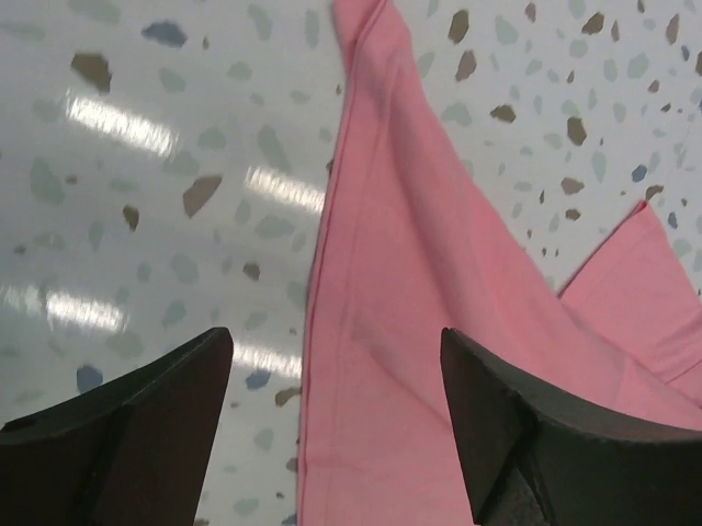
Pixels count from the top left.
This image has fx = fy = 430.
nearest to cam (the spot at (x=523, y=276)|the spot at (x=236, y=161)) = the spot at (x=236, y=161)
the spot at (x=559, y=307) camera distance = 31.9 centimeters
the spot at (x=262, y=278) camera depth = 24.5 centimeters
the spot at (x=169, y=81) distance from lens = 21.3 centimeters
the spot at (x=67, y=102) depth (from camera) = 20.1 centimeters
